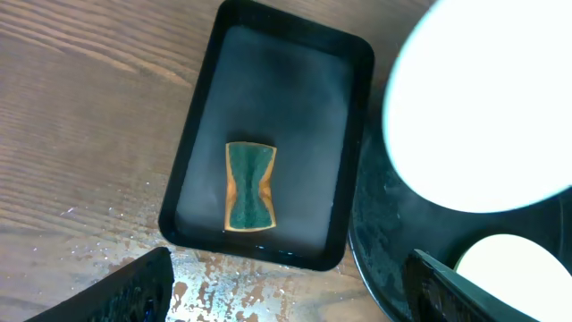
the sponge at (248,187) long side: 9.3 cm
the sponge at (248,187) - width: 4.7 cm
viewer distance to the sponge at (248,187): 30.2 cm
